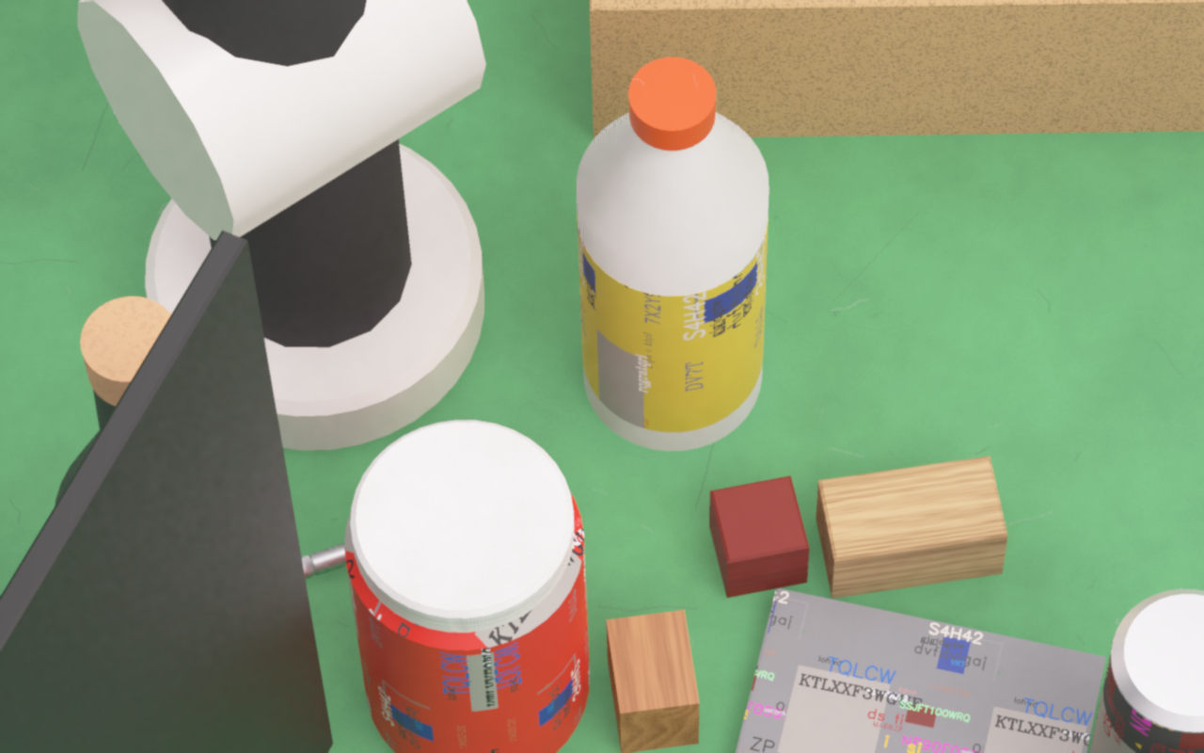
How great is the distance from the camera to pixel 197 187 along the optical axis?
1471mm

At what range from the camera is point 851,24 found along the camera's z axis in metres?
1.612

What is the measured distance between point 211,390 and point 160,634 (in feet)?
0.281

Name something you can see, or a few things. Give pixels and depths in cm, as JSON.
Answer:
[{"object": "jar", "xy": [469, 593], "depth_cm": 143.1}, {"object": "bottle", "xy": [673, 264], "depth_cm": 149.4}]

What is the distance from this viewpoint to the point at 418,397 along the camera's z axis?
5.265ft

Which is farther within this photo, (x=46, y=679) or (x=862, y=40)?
(x=862, y=40)

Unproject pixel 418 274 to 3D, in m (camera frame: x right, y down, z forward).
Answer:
(-0.070, -0.039, 1.613)

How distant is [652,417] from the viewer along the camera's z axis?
159.2 centimetres

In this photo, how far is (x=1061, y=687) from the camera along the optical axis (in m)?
1.551

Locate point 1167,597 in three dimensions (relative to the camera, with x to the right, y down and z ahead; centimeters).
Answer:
(19.1, 7.4, 143.1)

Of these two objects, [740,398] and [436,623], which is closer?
[436,623]

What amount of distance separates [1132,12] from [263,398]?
490 mm

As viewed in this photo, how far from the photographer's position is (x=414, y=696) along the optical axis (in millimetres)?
1486

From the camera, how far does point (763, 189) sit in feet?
4.941

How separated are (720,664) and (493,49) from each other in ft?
0.940

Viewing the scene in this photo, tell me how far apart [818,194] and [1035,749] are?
0.254 m

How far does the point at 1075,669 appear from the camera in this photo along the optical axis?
155.4cm
